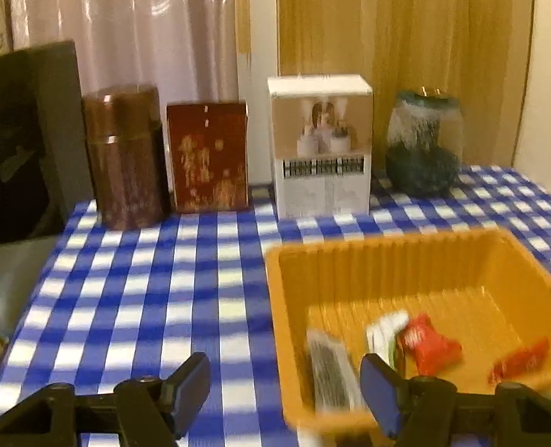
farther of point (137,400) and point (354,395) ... point (354,395)
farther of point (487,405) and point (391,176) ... point (391,176)
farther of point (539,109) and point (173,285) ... point (539,109)
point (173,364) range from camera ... 34 cm
